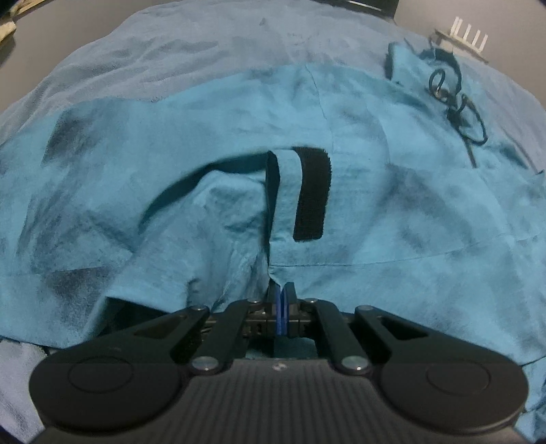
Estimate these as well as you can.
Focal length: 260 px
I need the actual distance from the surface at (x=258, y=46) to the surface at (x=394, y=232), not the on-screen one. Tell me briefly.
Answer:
The distance is about 39.7 centimeters.
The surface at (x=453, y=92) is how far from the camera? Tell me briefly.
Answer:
I'd say 34.6 centimeters.
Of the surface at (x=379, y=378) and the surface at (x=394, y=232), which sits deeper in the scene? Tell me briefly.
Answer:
That's the surface at (x=394, y=232).
